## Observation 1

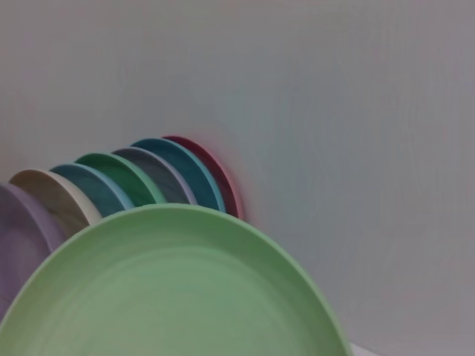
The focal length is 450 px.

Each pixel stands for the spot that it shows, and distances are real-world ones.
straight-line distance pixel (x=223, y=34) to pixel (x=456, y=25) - 19.9 centimetres
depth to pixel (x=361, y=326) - 45.2 centimetres
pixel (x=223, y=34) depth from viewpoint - 42.1 centimetres
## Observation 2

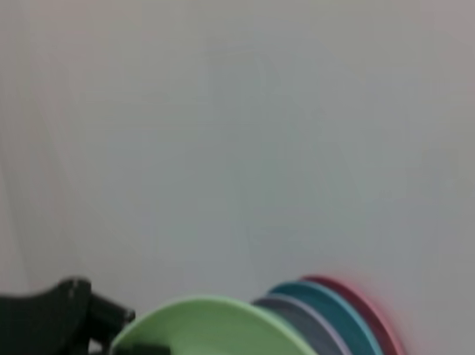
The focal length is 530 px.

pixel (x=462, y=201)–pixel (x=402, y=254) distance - 7.6 centimetres
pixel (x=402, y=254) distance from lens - 46.2 centimetres
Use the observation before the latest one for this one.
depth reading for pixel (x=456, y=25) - 31.8 centimetres
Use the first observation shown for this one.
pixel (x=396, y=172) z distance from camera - 38.2 centimetres
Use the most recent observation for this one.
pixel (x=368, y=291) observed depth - 49.4 centimetres
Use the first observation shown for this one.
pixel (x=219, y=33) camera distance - 42.4 centimetres
